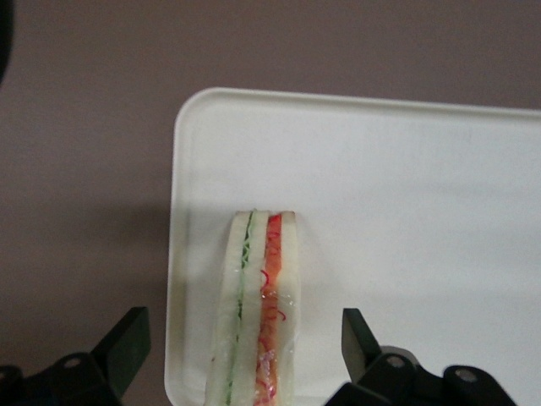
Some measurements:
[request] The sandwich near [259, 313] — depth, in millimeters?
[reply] 176 mm
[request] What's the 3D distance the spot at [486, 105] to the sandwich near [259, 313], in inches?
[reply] 9.5 in
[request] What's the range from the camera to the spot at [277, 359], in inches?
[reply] 6.7 in
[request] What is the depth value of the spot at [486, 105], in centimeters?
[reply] 26.0 cm
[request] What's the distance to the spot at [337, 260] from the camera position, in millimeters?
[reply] 268 mm
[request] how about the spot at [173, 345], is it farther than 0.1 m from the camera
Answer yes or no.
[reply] yes
